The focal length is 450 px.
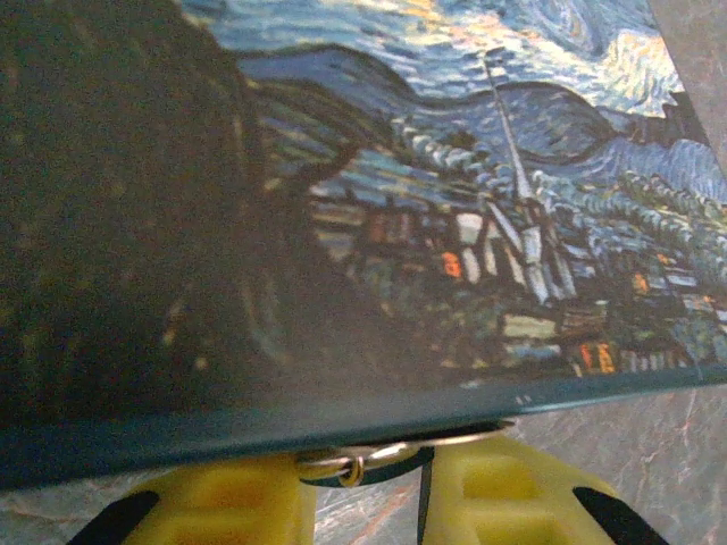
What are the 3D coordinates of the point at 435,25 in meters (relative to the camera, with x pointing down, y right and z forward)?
(-0.041, 0.013, 0.073)

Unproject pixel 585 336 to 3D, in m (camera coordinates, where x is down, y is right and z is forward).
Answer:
(0.009, 0.033, 0.064)

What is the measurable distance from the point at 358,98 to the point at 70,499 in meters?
0.11

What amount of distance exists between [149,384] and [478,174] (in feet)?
0.17

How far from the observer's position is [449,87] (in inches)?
2.76

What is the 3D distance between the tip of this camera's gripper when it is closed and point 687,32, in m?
0.39

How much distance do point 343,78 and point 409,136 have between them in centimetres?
1.2

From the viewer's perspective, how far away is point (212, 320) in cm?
4.6

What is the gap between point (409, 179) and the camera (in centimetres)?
6.2

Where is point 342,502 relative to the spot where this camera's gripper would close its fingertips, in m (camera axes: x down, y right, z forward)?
(0.039, -0.006, 0.049)

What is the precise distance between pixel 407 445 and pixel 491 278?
0.087ft

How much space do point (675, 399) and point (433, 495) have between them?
261 mm

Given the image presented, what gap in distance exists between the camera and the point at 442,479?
0.07m

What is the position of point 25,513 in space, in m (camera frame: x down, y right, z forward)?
(0.055, -0.076, 0.102)

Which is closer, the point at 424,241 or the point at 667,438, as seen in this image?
the point at 424,241

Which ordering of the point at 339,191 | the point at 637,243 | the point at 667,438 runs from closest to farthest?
the point at 339,191
the point at 637,243
the point at 667,438

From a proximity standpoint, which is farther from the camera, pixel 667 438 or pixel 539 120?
pixel 667 438

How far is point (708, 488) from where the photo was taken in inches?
10.34

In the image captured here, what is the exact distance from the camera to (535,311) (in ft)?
0.20

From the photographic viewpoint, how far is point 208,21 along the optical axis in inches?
2.20

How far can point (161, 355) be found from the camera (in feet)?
0.14

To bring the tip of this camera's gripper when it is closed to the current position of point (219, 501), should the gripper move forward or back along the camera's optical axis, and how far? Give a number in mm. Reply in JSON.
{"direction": "back", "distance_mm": 26}

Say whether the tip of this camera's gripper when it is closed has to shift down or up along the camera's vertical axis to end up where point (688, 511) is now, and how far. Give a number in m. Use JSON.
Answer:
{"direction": "down", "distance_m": 0.099}

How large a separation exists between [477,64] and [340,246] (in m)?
0.04

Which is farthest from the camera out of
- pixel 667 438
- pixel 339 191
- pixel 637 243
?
pixel 667 438

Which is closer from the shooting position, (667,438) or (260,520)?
(260,520)

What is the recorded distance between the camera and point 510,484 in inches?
2.79
